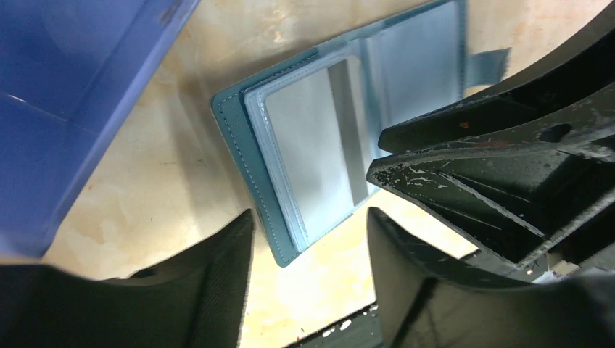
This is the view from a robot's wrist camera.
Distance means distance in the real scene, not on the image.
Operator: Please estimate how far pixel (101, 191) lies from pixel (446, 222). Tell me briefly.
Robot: Roughly 6 in.
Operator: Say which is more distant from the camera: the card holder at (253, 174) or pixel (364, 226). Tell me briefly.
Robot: Pixel (364, 226) is further.
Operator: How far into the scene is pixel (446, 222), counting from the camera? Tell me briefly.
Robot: About 6 in.
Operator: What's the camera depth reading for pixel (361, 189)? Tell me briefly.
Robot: Around 7 in.
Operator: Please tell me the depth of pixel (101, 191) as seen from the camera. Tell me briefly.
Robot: Pixel (101, 191) sits about 5 in away.
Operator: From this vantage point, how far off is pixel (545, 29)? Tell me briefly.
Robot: 9 in or so.
